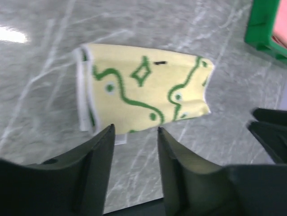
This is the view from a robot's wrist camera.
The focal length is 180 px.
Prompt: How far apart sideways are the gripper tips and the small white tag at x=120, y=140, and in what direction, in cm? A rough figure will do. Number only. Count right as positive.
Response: -3

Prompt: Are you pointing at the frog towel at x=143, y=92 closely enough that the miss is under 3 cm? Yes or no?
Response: no

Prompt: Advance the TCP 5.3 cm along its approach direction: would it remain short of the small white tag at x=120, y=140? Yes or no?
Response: yes

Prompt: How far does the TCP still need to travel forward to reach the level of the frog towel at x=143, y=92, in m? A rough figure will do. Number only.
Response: 0.12

